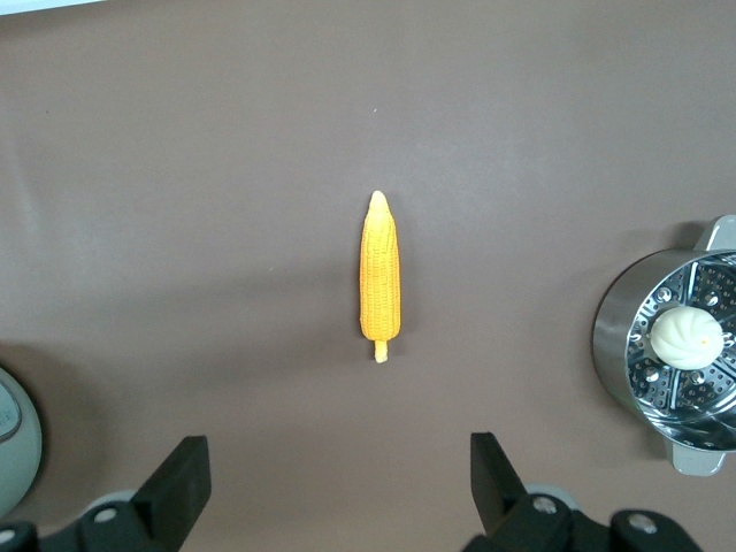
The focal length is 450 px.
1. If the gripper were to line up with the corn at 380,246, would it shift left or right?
right
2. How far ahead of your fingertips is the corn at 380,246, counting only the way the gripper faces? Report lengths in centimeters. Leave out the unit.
37.2
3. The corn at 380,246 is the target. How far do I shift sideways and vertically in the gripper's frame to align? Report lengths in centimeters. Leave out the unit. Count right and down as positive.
2.5, -5.4
